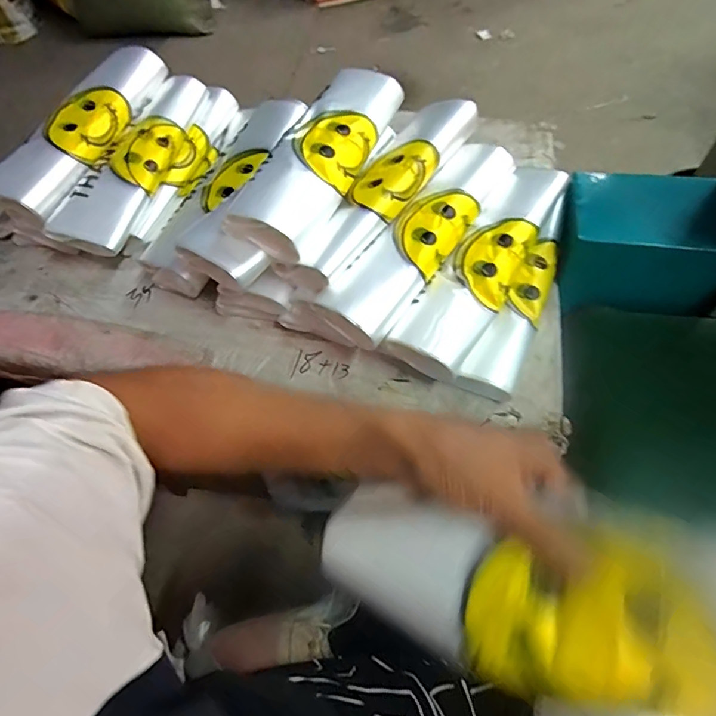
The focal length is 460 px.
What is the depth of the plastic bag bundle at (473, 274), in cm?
53.9
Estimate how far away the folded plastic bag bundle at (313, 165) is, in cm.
53.7
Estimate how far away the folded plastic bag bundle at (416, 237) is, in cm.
53.5
